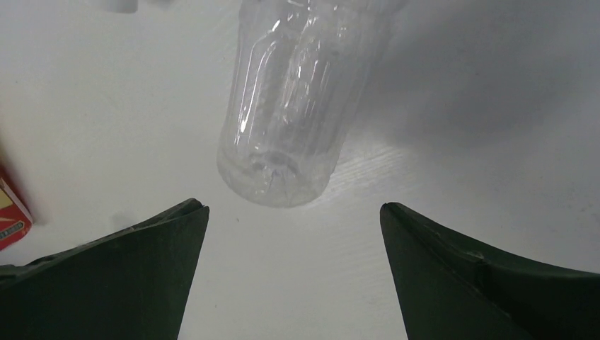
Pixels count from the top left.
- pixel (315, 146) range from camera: 19.9 cm
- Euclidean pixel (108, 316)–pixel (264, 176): 15.1 cm
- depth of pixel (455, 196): 18.9 cm
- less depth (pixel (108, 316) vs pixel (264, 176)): Pixel (108, 316)
